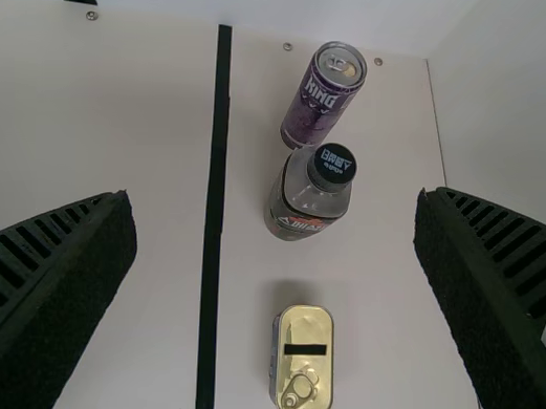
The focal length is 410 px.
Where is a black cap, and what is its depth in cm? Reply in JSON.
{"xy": [332, 169], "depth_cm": 34.5}
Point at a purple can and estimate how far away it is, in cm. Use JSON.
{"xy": [335, 74], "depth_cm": 40.0}
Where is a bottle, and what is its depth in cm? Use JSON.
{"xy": [309, 198], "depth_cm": 36.7}
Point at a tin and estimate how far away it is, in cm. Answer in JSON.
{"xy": [302, 331], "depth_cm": 40.6}
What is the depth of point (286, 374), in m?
0.389
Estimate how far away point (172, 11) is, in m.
0.543
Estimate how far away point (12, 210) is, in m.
0.417
